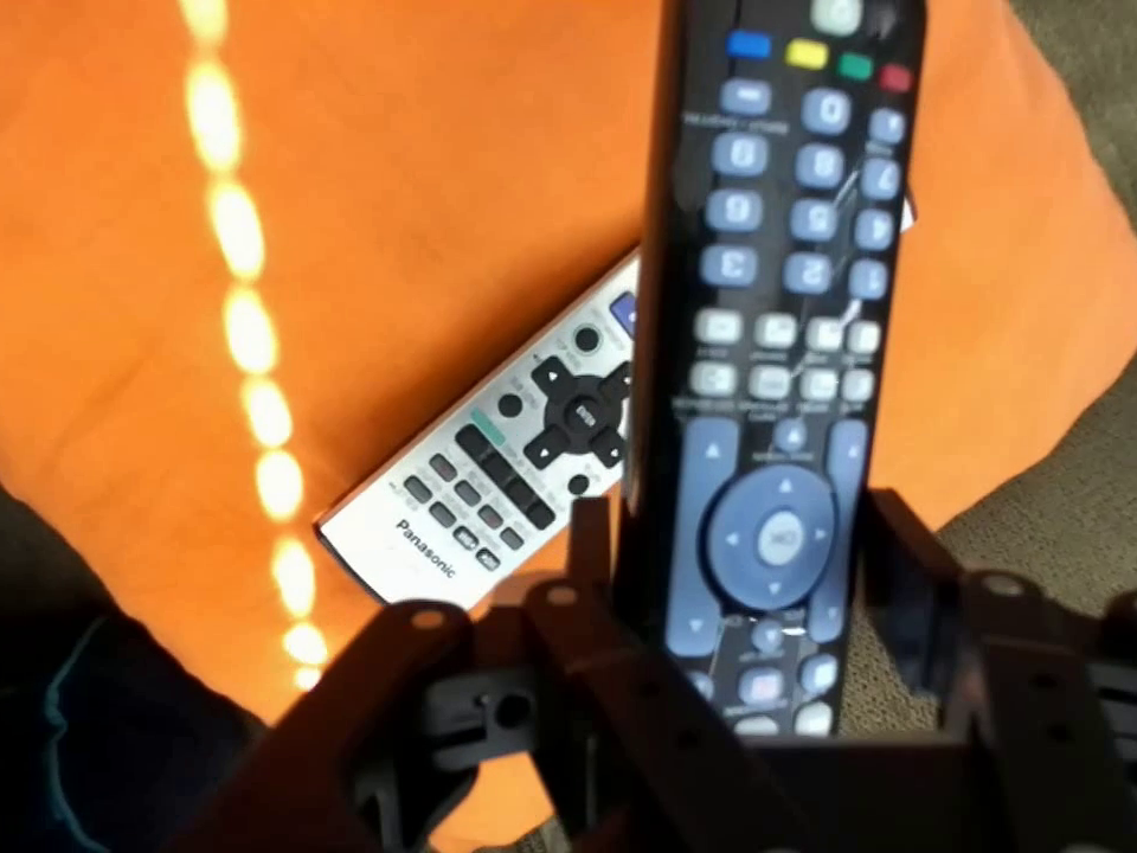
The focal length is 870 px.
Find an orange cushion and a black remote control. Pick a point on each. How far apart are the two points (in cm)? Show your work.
Orange cushion: at (23, 276), depth: about 22.5 cm
Black remote control: at (787, 72), depth: about 14.3 cm
Gap across the image: about 17.9 cm
Depth gap = 22.5 - 14.3 = 8.2 cm
Total distance = sqrt(gap across the image^2 + depth gap^2) = sqrt(17.9^2 + 8.2^2) = 19.7 cm
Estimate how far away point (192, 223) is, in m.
0.221
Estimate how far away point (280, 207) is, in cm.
22.2
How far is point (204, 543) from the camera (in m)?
0.253
